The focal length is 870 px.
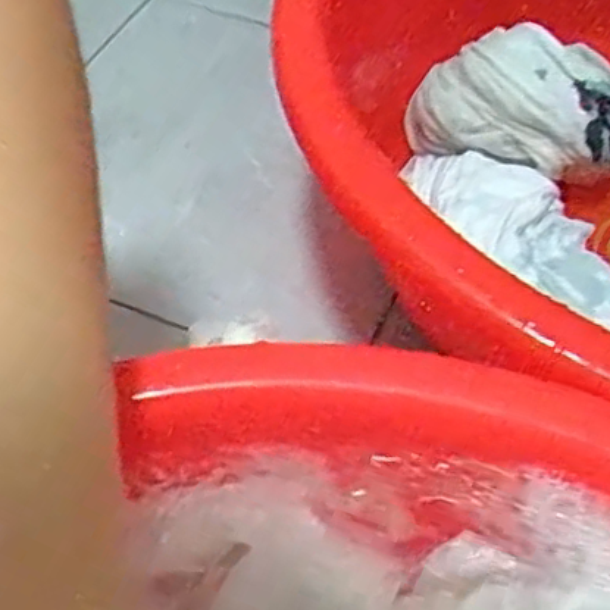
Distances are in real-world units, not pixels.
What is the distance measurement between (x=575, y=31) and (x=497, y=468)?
1.196ft

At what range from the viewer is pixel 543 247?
465mm

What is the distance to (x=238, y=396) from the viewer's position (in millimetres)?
317

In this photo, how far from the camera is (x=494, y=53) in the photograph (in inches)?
20.83

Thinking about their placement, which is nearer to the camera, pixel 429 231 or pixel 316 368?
pixel 316 368

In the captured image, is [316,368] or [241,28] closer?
[316,368]

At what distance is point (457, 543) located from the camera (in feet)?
1.003

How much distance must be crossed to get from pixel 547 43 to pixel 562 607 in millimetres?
357

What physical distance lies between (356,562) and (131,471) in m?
0.086

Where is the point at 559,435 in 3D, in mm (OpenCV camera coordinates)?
(90, 46, 306)

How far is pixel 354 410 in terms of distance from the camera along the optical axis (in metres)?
0.317

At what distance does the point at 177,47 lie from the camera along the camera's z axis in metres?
0.726

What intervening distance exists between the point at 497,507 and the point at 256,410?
3.63 inches

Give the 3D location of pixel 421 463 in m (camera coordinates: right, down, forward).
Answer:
(0.042, 0.057, 0.312)

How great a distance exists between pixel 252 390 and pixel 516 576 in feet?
0.369

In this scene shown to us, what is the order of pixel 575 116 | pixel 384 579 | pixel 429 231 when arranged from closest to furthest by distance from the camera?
pixel 384 579
pixel 429 231
pixel 575 116

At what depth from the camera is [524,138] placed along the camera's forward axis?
0.523 m

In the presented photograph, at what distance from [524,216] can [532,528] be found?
0.221 meters

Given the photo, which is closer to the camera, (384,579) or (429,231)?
(384,579)

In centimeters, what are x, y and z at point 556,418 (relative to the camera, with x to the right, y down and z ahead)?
(8.9, 4.0, 30.7)

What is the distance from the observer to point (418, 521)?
1.010 ft

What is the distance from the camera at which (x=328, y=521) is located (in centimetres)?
30.7

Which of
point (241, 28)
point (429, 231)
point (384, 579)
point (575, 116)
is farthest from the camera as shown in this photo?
point (241, 28)
